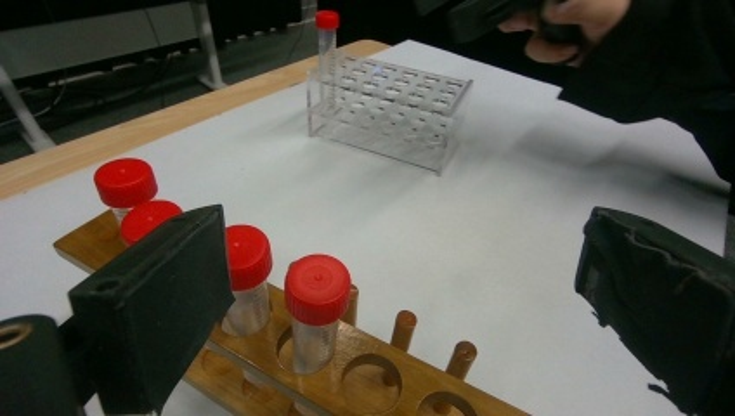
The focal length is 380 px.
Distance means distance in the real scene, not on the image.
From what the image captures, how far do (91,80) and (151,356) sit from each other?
2.300 m

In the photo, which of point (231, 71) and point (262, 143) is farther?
point (231, 71)

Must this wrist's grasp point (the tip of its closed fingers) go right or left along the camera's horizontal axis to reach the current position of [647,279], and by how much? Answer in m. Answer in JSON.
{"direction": "right", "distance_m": 0.042}

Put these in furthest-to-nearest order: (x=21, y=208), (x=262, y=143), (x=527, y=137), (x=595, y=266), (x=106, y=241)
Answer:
(x=527, y=137)
(x=262, y=143)
(x=21, y=208)
(x=106, y=241)
(x=595, y=266)

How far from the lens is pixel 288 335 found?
0.158 meters

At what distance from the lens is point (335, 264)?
0.408 ft

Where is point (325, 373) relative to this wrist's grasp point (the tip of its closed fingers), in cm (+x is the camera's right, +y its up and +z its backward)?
(-2.6, -5.5, -2.8)

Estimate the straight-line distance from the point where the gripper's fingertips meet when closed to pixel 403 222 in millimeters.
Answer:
217

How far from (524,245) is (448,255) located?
69 mm

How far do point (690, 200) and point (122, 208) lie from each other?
48.0 centimetres

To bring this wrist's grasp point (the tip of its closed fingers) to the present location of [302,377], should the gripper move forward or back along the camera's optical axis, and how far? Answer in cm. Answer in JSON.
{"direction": "forward", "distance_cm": 2.6}

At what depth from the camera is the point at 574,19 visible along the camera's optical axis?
11.04 inches

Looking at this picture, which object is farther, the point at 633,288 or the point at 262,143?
the point at 262,143

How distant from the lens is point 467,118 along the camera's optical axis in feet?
1.571

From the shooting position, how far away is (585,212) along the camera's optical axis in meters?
0.353

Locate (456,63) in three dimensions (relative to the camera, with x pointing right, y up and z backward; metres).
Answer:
(0.147, 0.240, -0.619)

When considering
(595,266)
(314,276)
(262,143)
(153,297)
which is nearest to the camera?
(153,297)

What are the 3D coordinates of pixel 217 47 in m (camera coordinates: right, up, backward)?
(-0.893, 0.959, -2.229)

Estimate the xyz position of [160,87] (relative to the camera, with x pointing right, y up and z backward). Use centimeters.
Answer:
(-100.5, 58.7, -181.3)

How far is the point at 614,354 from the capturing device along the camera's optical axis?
0.246 meters

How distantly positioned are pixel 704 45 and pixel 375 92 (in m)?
0.256

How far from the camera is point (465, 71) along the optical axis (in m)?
0.591

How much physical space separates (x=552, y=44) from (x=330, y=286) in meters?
0.309

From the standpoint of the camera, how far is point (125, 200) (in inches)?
5.83

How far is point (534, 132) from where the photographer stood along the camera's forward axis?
0.459m

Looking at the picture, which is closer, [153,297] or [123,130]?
[153,297]

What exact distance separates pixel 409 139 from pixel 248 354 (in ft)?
0.905
